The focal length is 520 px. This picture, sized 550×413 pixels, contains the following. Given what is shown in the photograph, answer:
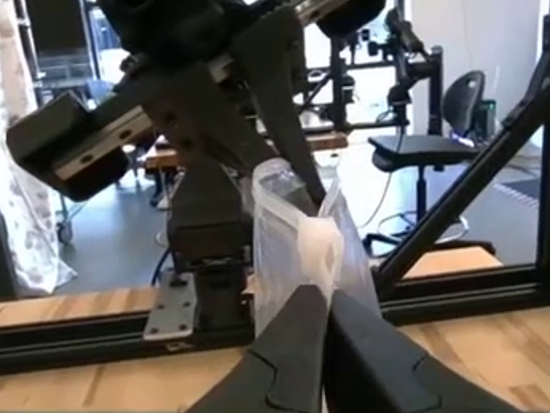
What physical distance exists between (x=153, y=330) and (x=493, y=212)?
2905mm

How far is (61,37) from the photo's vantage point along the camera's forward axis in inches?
156.11

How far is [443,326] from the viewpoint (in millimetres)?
536

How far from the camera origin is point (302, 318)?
0.09m

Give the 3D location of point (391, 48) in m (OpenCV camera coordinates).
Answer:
(0.468, -0.632, 2.095)

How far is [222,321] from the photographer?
54.3 cm

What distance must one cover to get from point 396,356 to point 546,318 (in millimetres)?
539

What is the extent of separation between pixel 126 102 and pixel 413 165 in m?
1.71

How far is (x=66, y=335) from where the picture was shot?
0.57 meters

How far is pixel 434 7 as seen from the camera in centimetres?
400.5

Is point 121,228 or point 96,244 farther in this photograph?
point 121,228

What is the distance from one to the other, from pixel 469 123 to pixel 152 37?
7.968ft

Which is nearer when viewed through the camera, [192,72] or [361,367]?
[361,367]

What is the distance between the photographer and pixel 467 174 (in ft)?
1.70

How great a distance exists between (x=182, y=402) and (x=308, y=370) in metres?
0.42

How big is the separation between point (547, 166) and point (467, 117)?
2047mm

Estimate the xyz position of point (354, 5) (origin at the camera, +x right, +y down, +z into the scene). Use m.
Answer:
(0.038, -0.096, 0.250)

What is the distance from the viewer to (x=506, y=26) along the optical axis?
407.8cm

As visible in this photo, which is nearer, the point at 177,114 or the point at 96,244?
the point at 177,114

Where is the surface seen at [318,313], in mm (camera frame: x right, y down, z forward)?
(8, 19, 90)

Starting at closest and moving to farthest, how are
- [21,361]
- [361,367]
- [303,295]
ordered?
1. [361,367]
2. [303,295]
3. [21,361]

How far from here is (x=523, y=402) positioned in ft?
1.35

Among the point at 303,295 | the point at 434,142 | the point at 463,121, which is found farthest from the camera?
the point at 463,121
